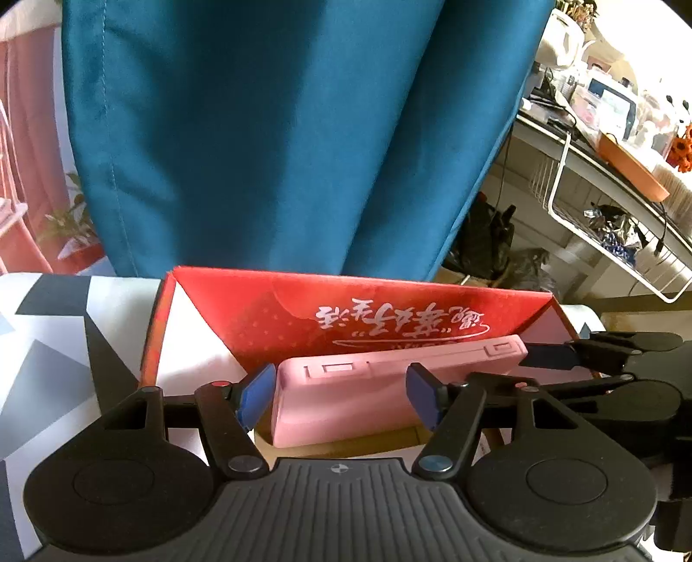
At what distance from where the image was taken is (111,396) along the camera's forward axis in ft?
0.717

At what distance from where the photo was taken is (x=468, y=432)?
0.070 metres

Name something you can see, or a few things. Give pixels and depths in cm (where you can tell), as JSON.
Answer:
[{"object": "white wire basket", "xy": [606, 225]}, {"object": "teal curtain", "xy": [281, 129], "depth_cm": 19.4}, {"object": "pink rectangular case", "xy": [346, 397], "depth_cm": 16.5}, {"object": "open red cardboard box", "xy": [302, 311], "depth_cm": 20.5}]

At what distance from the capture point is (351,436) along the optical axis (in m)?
0.233

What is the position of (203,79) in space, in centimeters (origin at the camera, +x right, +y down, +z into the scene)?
(-8.9, -13.8, 16.3)

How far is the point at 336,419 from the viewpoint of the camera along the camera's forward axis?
194mm

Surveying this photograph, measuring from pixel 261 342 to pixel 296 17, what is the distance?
0.690ft

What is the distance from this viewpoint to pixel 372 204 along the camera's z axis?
0.303 meters

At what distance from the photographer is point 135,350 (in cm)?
25.7

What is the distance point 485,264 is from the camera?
726 millimetres

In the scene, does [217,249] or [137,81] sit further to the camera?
[217,249]

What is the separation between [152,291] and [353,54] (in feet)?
0.976

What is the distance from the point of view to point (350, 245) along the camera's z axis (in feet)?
1.115

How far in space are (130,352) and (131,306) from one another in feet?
0.195

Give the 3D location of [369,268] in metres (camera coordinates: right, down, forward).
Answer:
(0.033, -0.026, 0.362)

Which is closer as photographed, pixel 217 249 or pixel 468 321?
pixel 468 321

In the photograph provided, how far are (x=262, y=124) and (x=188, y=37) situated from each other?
83 millimetres
